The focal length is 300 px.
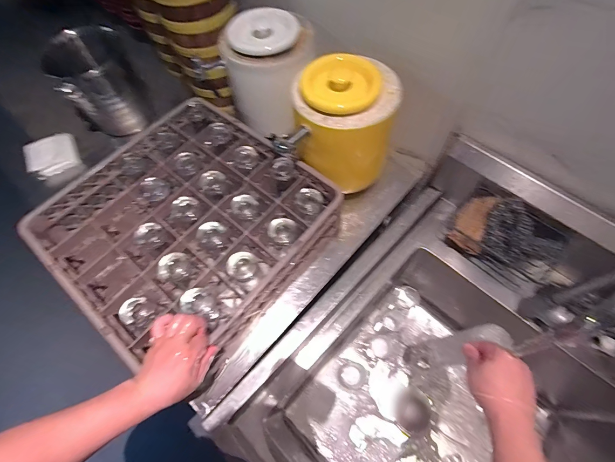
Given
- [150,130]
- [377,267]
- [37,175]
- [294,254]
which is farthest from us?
[37,175]

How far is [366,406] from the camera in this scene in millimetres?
807

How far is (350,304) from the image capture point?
649mm

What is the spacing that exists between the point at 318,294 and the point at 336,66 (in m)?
0.47

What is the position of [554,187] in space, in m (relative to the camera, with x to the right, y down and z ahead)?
(0.518, -0.092, 0.633)

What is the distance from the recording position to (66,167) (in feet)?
2.94

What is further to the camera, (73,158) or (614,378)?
(73,158)

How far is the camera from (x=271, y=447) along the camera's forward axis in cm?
54.8

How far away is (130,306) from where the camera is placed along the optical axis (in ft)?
1.76

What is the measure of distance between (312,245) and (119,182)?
0.51m

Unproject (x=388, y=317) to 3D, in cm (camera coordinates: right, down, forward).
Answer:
(23.4, 25.2, 87.8)

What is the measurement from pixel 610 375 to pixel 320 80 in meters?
0.81

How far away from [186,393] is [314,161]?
20.42 inches

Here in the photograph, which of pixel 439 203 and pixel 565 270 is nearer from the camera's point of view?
pixel 565 270

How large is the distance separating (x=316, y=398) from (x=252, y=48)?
0.89 metres

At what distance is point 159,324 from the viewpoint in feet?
1.55

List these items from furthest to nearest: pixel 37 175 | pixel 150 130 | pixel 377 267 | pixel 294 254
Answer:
pixel 37 175, pixel 150 130, pixel 377 267, pixel 294 254

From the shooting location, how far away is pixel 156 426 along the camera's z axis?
1.22m

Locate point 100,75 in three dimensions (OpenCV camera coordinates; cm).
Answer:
(-54.1, -40.6, 79.1)

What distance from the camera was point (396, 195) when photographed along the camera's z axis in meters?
0.79

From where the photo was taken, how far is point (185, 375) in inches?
17.11

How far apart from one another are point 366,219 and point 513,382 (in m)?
0.44

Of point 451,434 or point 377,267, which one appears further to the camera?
point 451,434
